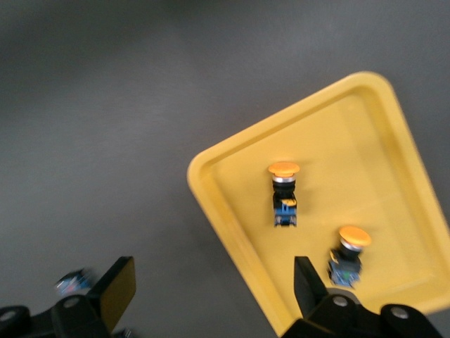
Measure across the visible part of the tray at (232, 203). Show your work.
Actual size ≈ 26.7 cm
Opposite edges: (240, 272), (427, 176)
Size in the image = √((427 - 240)² + (272 - 176)²) = 210 px
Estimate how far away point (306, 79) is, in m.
0.335
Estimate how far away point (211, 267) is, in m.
0.423
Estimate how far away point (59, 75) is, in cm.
37.2
